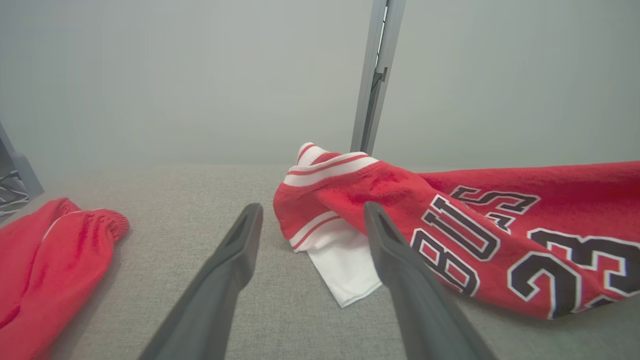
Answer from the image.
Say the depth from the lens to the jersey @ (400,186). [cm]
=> ~22.9 cm.
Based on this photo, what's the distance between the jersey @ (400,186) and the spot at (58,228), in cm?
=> ~30.6 cm.
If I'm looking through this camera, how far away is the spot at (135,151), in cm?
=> ~69.4 cm.
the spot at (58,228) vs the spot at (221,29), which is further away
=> The spot at (221,29).
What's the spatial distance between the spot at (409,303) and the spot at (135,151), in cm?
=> ~83.2 cm.
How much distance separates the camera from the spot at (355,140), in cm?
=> ~74.3 cm.
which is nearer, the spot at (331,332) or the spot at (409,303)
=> The spot at (409,303).
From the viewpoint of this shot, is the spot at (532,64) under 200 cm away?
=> Yes.
